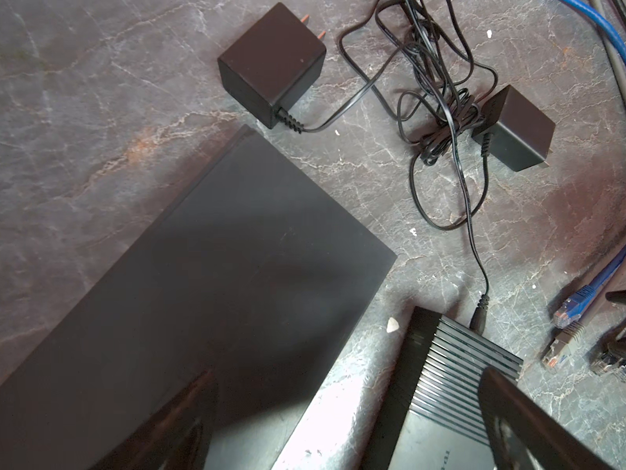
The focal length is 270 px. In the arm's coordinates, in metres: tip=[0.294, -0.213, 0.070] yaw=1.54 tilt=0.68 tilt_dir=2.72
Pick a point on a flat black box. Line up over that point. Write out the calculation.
Flat black box: pixel (187, 285)
Going straight down, the gripper lands at: (323, 356)
Error right in the picture ≈ -0.061 m
Error up in the picture ≈ 0.033 m
Picture right, in the arm's axes = (cos(yaw), sin(yaw)) = (cos(1.54), sin(1.54)) = (0.031, 1.000)
Picture up, in the arm's axes = (-sin(yaw), cos(yaw)) = (-1.000, 0.031)
Move = error right * picture right + error up * picture up = -0.061 * (0.031, 1.000) + 0.033 * (-1.000, 0.031) = (-0.035, -0.060) m
New position = tip + move = (0.294, -0.213) + (-0.035, -0.060) = (0.259, -0.273) m
Distance to move = sqrt((-0.035)^2 + (-0.060)^2) = 0.069 m
Lined up before moving (within 0.02 m)? 0.069 >= 0.02, so no
